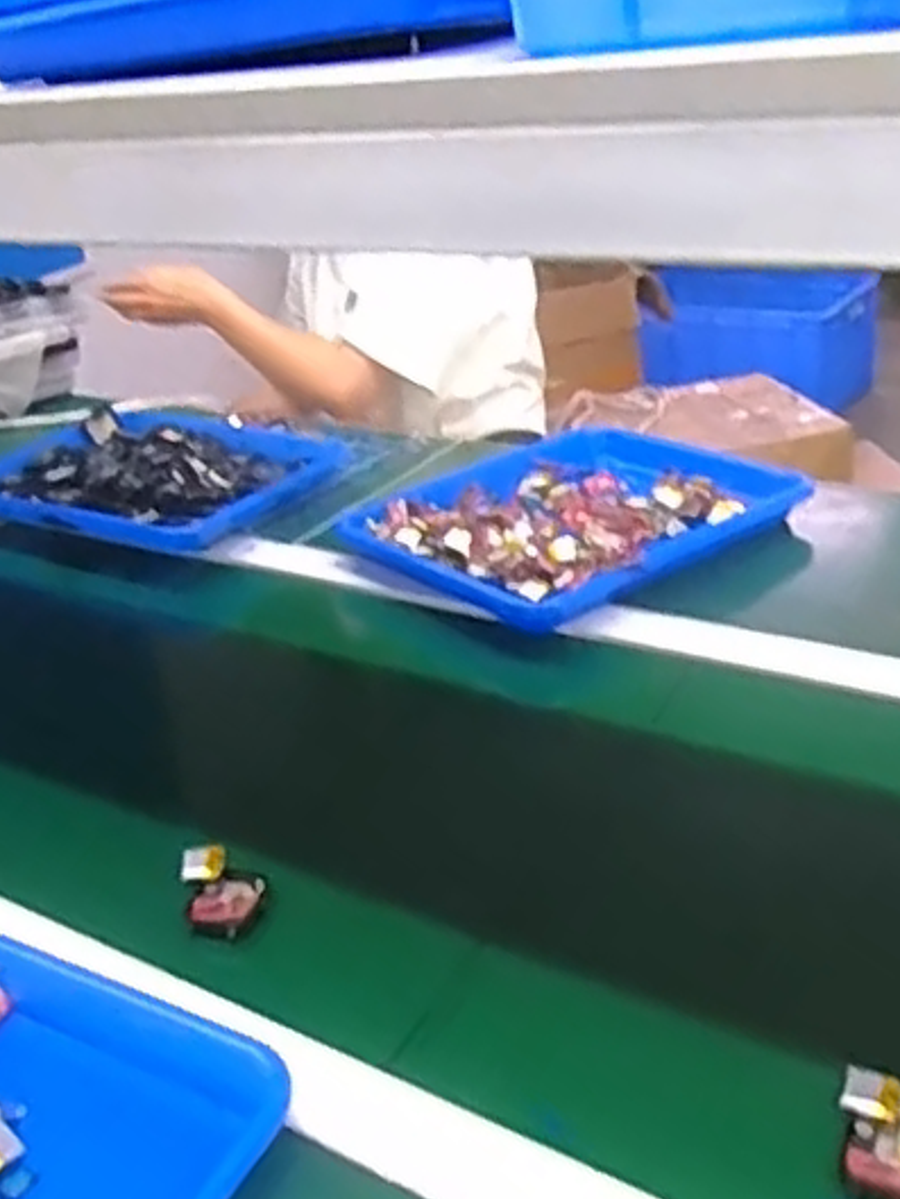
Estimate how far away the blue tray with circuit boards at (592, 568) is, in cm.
105.0
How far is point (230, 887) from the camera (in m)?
0.67
